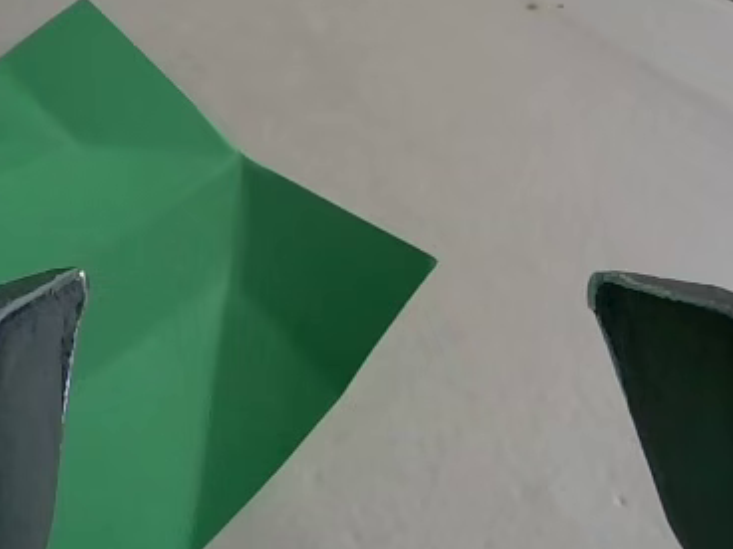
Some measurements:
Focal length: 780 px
- The surface at (182, 275) and the surface at (479, 182): which is further from the camera?
- the surface at (479, 182)
- distance from camera to the surface at (638, 118) (centimetres)?
- roughly 21.9 centimeters
- How far is it from the surface at (257, 168) over to the surface at (271, 189) (centimetres)?
- roughly 0.8 centimeters
